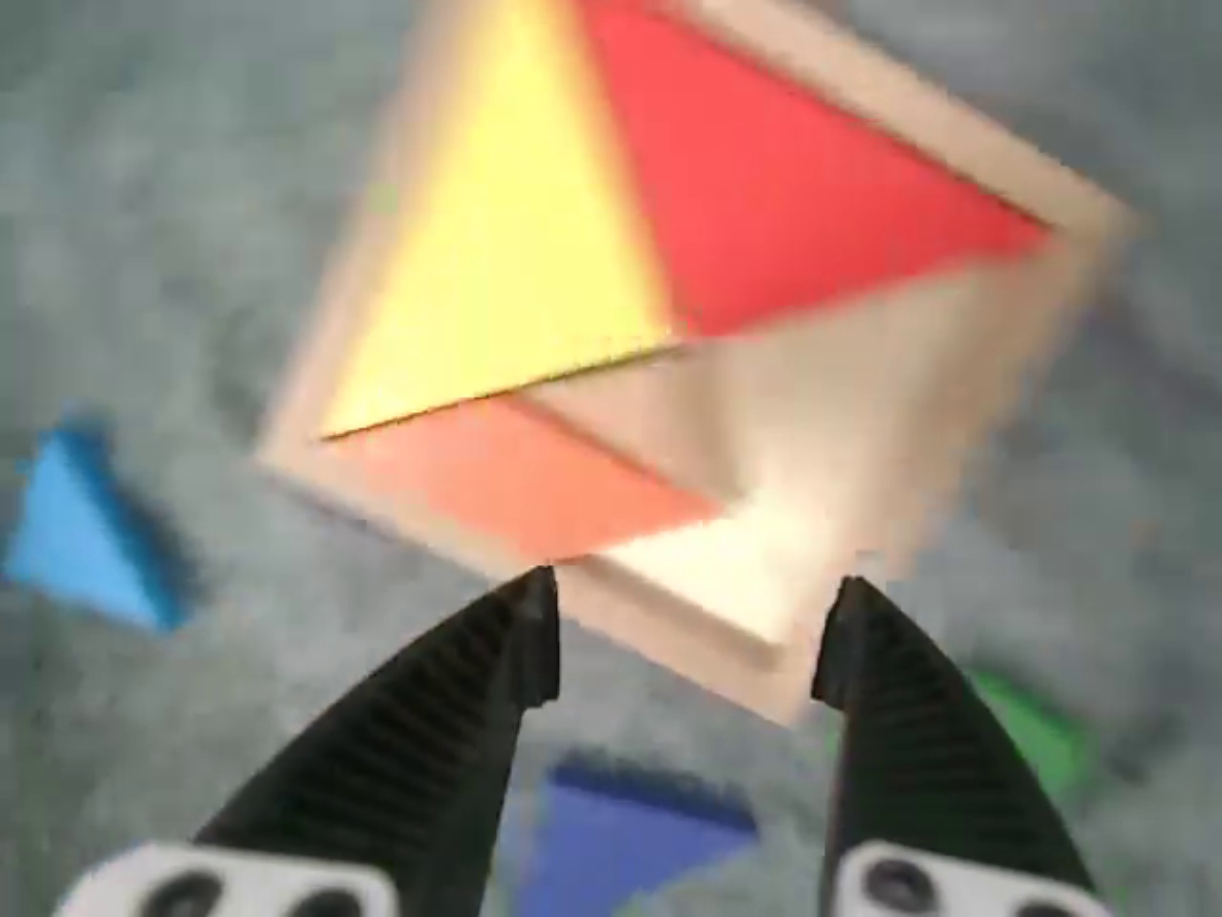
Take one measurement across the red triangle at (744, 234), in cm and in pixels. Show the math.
Physical size ≈ 4.6 cm
Opposite edges: (690, 333), (820, 99)
Apparent size = sqrt((820 - 690)^2 + (333 - 99)^2) = 268 px
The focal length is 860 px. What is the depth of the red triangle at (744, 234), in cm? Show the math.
Distance = focal length * physical size / apparent size = 860 * 4.6 / 268 = 14.8 cm
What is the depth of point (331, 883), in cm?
7.2
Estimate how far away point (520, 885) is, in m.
0.204
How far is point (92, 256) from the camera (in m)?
0.179
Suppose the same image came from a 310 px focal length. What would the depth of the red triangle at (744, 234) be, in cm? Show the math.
Distance = focal length * physical size / apparent size = 310 * 4.6 / 268 = 5.3 cm
